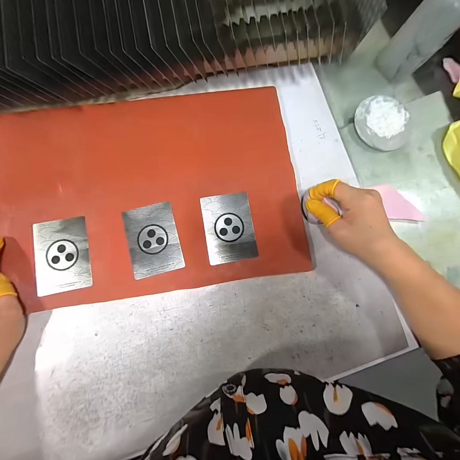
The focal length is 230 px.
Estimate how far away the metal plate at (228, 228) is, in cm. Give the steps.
Edge pixels: (222, 194), (234, 262)
True span ~ 8.8 cm
Apparent span = sqrt((234 - 222)**2 + (262 - 194)**2) = 69 px
Depth = focal length * true span / apparent span = 230 * 8.8 / 69 = 29.3 cm
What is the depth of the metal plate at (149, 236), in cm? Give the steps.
Edge pixels: (144, 206), (161, 273)
True span ~ 8.7 cm
Apparent span = sqrt((161 - 144)**2 + (273 - 206)**2) = 69 px
Depth = focal length * true span / apparent span = 230 * 8.7 / 69 = 29.0 cm
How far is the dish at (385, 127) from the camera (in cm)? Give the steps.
Edge pixels: (382, 95), (382, 151)
True span ~ 8.3 cm
Apparent span = 151 - 95 = 56 px
Depth = focal length * true span / apparent span = 230 * 8.3 / 56 = 34.1 cm
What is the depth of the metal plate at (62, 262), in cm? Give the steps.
Edge pixels: (57, 219), (66, 291)
True span ~ 8.9 cm
Apparent span = sqrt((66 - 57)**2 + (291 - 219)**2) = 73 px
Depth = focal length * true span / apparent span = 230 * 8.9 / 73 = 28.0 cm
